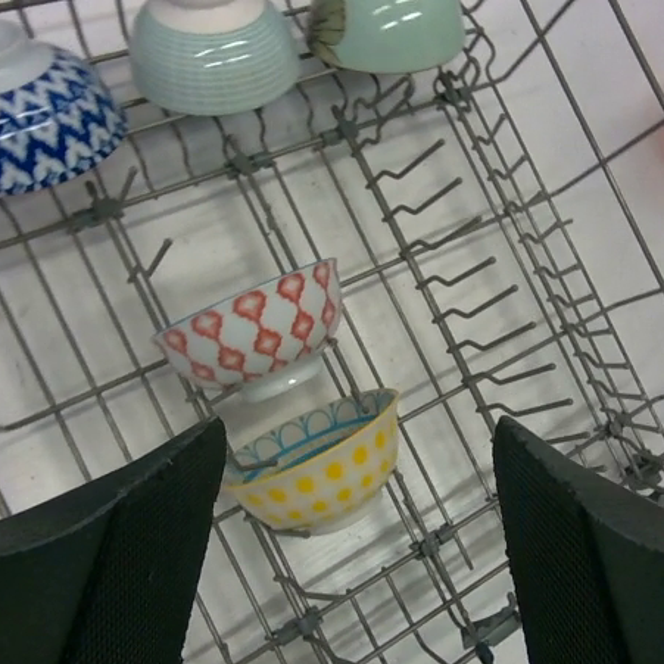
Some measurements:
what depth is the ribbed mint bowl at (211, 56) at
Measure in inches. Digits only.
13.4
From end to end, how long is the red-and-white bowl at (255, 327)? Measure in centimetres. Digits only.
9.1
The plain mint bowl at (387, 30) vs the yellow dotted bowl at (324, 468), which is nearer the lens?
yellow dotted bowl
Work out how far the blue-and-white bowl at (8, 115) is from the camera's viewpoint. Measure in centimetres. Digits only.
28.7
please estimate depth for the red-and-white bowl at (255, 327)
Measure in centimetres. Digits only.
28.7
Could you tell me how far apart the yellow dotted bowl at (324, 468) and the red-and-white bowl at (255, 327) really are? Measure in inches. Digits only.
3.1
